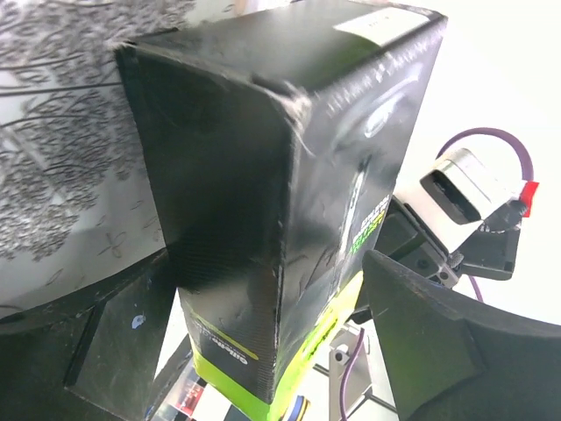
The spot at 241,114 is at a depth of 0.07m.
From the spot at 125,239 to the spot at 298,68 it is 0.10m.
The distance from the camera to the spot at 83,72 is 0.08m.
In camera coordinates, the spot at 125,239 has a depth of 0.14m.
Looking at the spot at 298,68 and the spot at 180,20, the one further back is the spot at 180,20.
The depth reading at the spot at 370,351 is 1.04m.
